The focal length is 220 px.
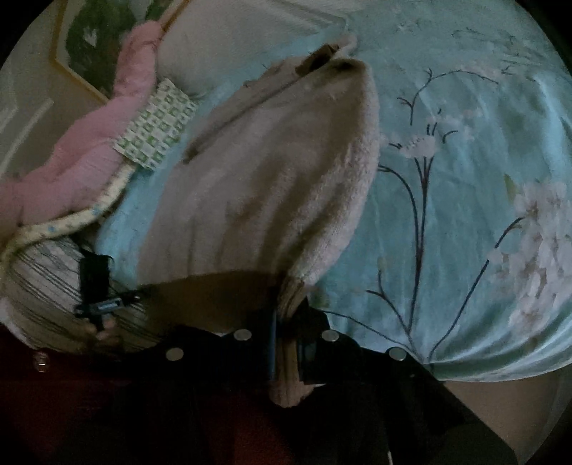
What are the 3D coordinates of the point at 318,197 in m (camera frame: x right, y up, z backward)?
(0.021, 0.025, -0.135)

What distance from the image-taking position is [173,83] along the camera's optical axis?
2.168 ft

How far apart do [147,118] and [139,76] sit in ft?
0.645

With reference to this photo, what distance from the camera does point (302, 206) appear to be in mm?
142

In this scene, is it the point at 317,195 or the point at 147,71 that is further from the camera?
the point at 147,71

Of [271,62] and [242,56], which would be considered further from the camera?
[242,56]

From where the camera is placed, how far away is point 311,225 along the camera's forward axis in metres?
0.131

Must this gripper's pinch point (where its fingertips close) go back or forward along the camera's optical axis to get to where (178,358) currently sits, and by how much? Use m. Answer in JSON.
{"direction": "back", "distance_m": 0.067}

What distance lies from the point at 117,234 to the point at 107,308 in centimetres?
46.1

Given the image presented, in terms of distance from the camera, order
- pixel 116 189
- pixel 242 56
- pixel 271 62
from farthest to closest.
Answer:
pixel 116 189
pixel 242 56
pixel 271 62

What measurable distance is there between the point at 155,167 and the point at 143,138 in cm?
12.2

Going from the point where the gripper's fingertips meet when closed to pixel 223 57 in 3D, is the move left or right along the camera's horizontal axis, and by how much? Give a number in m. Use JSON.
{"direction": "left", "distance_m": 0.216}

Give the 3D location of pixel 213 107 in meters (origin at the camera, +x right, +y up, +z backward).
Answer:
(-0.228, 0.414, -0.592)

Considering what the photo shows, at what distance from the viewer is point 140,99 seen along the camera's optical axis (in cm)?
57.6

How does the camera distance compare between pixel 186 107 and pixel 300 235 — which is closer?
pixel 300 235

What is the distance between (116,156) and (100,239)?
0.326 m

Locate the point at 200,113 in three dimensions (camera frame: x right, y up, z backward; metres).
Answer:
(-0.305, 0.447, -0.664)

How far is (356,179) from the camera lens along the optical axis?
126 mm

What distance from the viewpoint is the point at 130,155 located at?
619 mm

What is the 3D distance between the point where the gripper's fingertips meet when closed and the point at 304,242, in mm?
35

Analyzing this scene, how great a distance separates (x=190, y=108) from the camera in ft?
2.324

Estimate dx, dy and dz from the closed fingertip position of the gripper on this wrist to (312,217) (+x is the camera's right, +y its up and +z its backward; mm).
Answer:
(16, 49, -4)

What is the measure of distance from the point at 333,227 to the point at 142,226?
54.4cm

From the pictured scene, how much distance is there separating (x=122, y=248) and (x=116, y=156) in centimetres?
35.5

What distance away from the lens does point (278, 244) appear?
14.6 centimetres

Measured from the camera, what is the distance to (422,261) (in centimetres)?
9.3

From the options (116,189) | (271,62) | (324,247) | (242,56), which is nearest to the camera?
(324,247)
